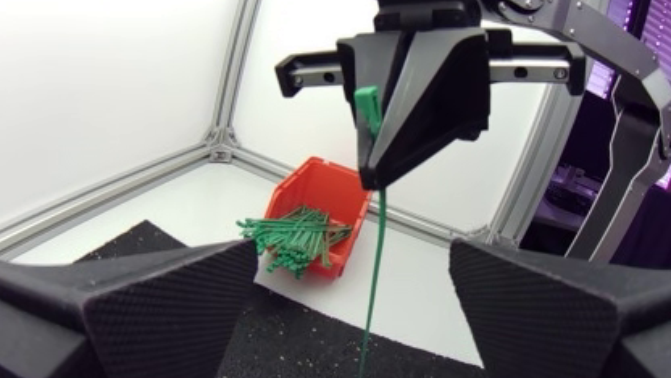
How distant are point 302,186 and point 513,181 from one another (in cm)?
44.4

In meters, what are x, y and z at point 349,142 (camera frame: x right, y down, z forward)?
(0.031, -0.104, 0.827)

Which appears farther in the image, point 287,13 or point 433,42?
point 287,13

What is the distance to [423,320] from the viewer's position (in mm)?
552

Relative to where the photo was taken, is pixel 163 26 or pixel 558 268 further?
pixel 163 26

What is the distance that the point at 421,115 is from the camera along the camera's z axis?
0.418 ft

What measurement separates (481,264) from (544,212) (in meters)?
1.393

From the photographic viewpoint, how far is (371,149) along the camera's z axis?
11.5 centimetres

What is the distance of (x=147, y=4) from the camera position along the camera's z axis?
0.512m

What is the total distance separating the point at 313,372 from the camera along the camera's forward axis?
40.4cm

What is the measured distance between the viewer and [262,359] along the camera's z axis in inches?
15.75

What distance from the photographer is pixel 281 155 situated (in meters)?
0.889

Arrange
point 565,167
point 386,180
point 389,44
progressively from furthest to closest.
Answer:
point 565,167 → point 389,44 → point 386,180

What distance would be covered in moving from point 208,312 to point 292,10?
2.664ft

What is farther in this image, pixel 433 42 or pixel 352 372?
pixel 352 372

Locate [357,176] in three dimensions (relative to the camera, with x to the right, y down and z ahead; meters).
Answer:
(0.042, -0.023, 0.712)

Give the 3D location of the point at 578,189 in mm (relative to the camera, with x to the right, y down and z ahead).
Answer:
(1244, 35, 1590)

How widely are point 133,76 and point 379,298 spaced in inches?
22.59

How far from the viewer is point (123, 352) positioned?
44mm

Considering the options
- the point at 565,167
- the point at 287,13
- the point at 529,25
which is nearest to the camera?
the point at 529,25

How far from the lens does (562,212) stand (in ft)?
4.237

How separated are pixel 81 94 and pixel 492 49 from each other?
578 mm

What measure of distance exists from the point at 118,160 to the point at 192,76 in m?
0.249
